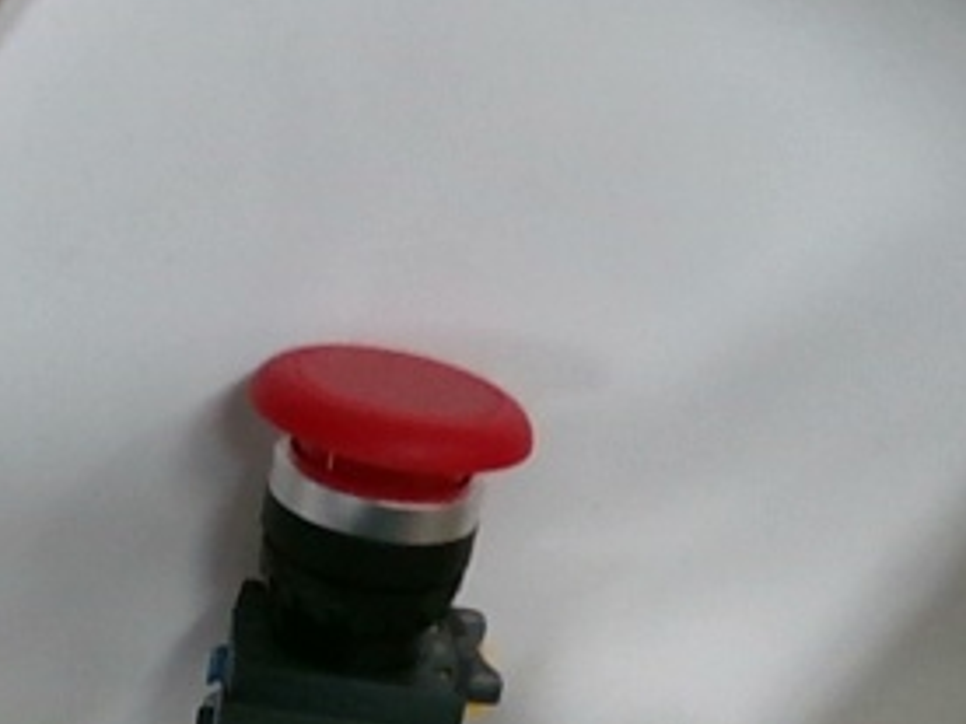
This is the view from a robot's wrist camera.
Okay, and how long is the red button at pixel (383,421)? A rough figure will do.
=> About 4 centimeters, I think.
